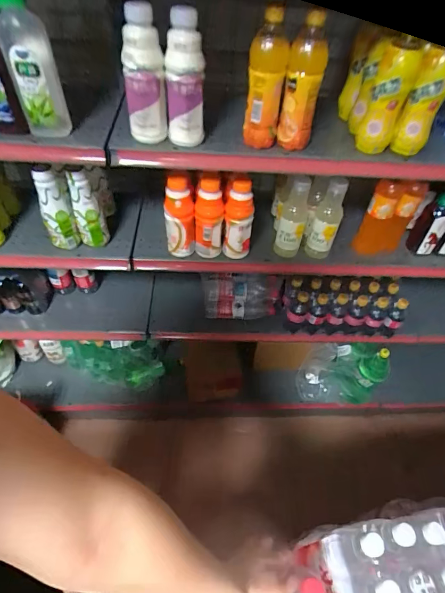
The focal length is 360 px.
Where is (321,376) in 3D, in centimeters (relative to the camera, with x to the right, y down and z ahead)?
(38.6, 31.3, 137.2)

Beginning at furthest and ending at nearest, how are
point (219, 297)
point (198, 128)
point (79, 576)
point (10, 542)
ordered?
point (219, 297) > point (198, 128) > point (79, 576) > point (10, 542)

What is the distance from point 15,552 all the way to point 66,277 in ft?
3.378

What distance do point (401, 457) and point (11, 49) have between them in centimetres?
189.8

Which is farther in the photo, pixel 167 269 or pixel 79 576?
pixel 167 269

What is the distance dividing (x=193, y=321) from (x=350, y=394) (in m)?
0.693

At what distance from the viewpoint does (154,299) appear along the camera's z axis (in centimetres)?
123.8

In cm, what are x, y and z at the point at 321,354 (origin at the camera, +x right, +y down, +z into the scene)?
(38.4, 22.8, 136.8)

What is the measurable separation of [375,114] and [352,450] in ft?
4.967

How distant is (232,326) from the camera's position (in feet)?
3.860

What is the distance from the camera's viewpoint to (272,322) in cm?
114.1

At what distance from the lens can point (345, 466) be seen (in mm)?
1672

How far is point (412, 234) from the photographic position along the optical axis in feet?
3.242

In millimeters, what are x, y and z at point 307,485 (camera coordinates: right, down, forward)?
(420, 936, 1710)

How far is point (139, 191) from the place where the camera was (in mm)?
931

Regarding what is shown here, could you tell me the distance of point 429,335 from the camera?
1223 mm

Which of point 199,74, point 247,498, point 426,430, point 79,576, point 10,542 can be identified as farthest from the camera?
point 247,498

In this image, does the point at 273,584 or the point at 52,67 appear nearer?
the point at 273,584

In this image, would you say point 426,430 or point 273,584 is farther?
point 426,430

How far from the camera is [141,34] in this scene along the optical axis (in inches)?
22.42

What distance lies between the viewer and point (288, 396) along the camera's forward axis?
4.649ft

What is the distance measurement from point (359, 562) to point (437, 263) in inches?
29.59

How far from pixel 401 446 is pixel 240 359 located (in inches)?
35.12
